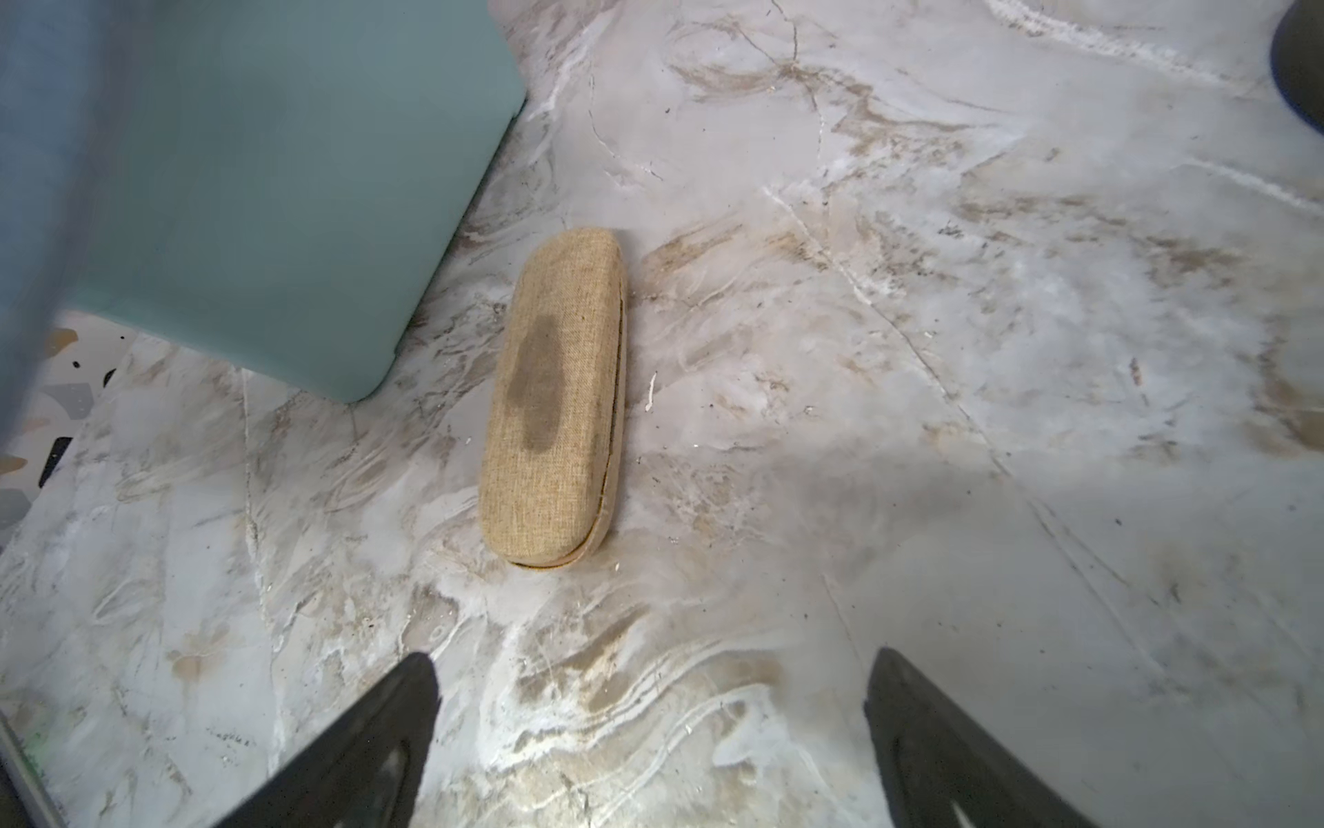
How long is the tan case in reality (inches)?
About 6.1 inches
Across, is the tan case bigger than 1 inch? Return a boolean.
True
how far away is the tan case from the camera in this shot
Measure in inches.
About 8.0 inches
